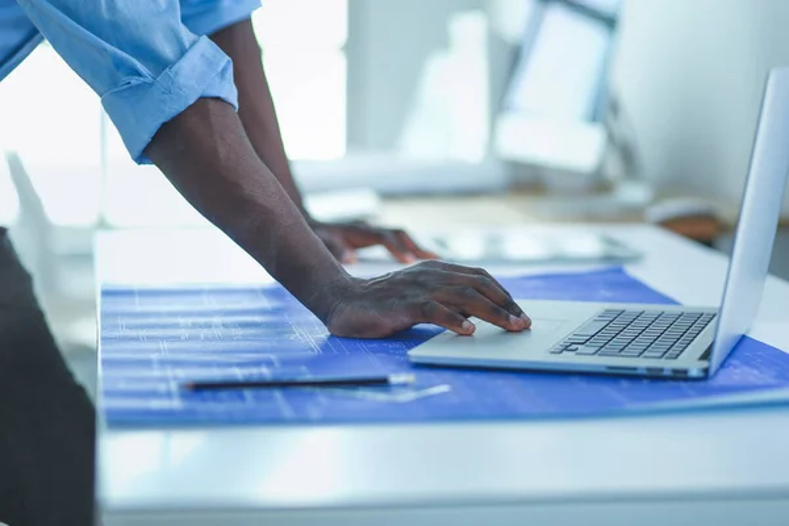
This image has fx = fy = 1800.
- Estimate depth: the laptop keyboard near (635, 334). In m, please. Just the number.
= 1.446
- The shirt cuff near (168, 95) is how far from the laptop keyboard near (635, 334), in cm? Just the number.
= 42.9
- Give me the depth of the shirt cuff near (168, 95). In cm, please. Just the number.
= 148.5
